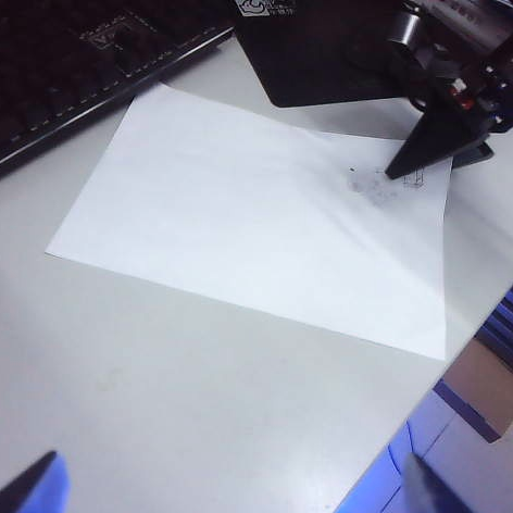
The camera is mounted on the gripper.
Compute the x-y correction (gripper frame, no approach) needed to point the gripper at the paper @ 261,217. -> Left: 0.9 cm, down: 8.4 cm.
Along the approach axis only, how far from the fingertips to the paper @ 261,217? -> Approx. 30.4 cm.
